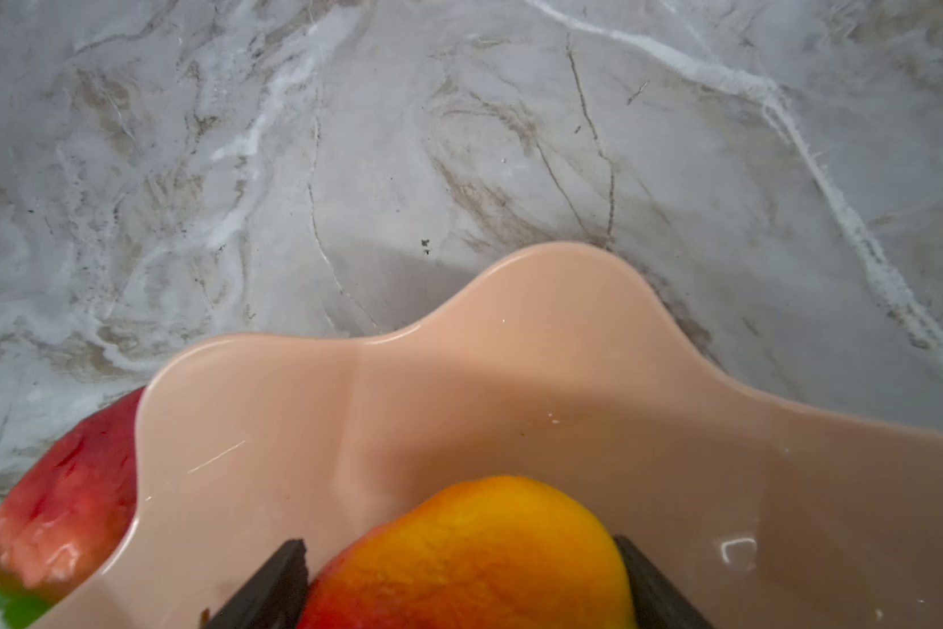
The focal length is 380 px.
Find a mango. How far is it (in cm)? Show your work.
Location: (485, 591)
Opposite edges: (315, 580), (627, 580)
Size in the image = 627 - 315 = 312 px
Real size ~ 6.3 cm
Distance from the camera = focal length * real size / size in the image = 380 * 6.3 / 312 = 7.7 cm
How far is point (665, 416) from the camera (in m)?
0.101
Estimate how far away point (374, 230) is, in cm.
17.4
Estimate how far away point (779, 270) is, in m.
0.148
